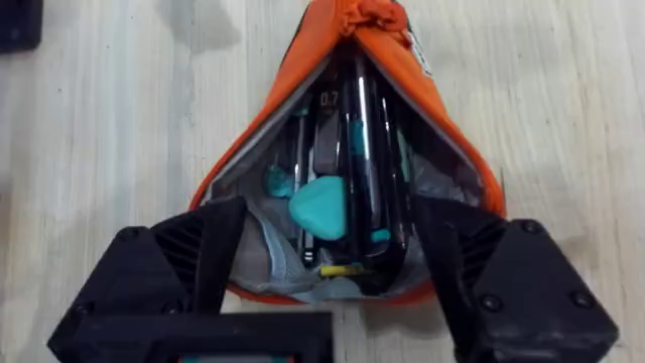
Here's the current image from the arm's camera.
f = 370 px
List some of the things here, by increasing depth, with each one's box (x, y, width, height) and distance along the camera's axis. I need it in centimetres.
black plastic object: [48, 198, 285, 165], 9.0 cm
orange pencil case: [189, 0, 316, 305], 22.1 cm
yellow plastic object: [319, 265, 46, 12], 23.7 cm

